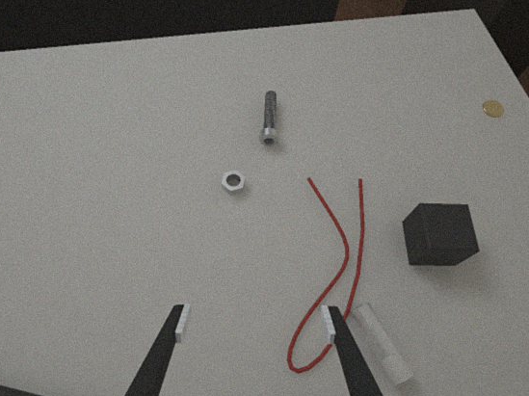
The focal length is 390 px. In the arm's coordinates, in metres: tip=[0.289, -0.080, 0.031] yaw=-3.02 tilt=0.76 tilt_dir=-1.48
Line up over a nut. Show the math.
Nut: at (231, 176)
Where the gripper would land, going straight down: (249, 345)
Error right in the picture ≈ -0.016 m
Error up in the picture ≈ 0.122 m
Picture right, in the arm's axes = (cos(yaw), sin(yaw)) = (cos(-3.02), sin(-3.02)) = (-0.993, -0.121)
Picture up, in the arm's axes = (-sin(yaw), cos(yaw)) = (0.121, -0.993)
Move = error right × picture right + error up × picture up = -0.016 × (-0.993, -0.121) + 0.122 × (0.121, -0.993) = (0.031, -0.119) m
New position = tip + move = (0.289, -0.080) + (0.031, -0.119) = (0.320, -0.199) m
Distance to move = √(0.031² + (-0.119)²) = 0.123 m
Lined up already (within 0.02 m)? 0.123 ≥ 0.02, so no
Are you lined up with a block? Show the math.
Block: at (439, 234)
Where the gripper would land, going straight down: (249, 345)
Error right in the picture ≈ 0.121 m
Error up in the picture ≈ 0.067 m
Picture right, in the arm's axes = (cos(yaw), sin(yaw)) = (cos(-3.02), sin(-3.02)) = (-0.993, -0.121)
Picture up, in the arm's axes = (-sin(yaw), cos(yaw)) = (0.121, -0.993)
Move = error right × picture right + error up × picture up = 0.121 × (-0.993, -0.121) + 0.067 × (0.121, -0.993) = (-0.112, -0.081) m
New position = tip + move = (0.289, -0.080) + (-0.112, -0.081) = (0.177, -0.161) m
Distance to move = √((-0.112)² + (-0.081)²) = 0.138 m
Lined up (within 0.02 m)? 0.138 ≥ 0.02, so no
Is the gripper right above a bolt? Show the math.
Bolt: at (270, 120)
Where the gripper would land, going straight down: (249, 345)
Error right in the picture ≈ 0.012 m
Error up in the picture ≈ 0.171 m
Picture right, in the arm's axes = (cos(yaw), sin(yaw)) = (cos(-3.02), sin(-3.02)) = (-0.993, -0.121)
Picture up, in the arm's axes = (-sin(yaw), cos(yaw)) = (0.121, -0.993)
Move = error right × picture right + error up × picture up = 0.012 × (-0.993, -0.121) + 0.171 × (0.121, -0.993) = (0.009, -0.171) m
New position = tip + move = (0.289, -0.080) + (0.009, -0.171) = (0.298, -0.251) m
Distance to move = √(0.009² + (-0.171)²) = 0.171 m
Lined up (within 0.02 m)? 0.171 ≥ 0.02, so no
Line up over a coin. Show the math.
Coin: at (492, 108)
Where the gripper would land, going straight down: (249, 345)
Error right in the picture ≈ 0.211 m
Error up in the picture ≈ 0.203 m
Picture right, in the arm's axes = (cos(yaw), sin(yaw)) = (cos(-3.02), sin(-3.02)) = (-0.993, -0.121)
Picture up, in the arm's axes = (-sin(yaw), cos(yaw)) = (0.121, -0.993)
Move = error right × picture right + error up × picture up = 0.211 × (-0.993, -0.121) + 0.203 × (0.121, -0.993) = (-0.185, -0.227) m
New position = tip + move = (0.289, -0.080) + (-0.185, -0.227) = (0.104, -0.307) m
Distance to move = √((-0.185)² + (-0.227)²) = 0.293 m
Lined up already (within 0.02 m)? 0.293 ≥ 0.02, so no
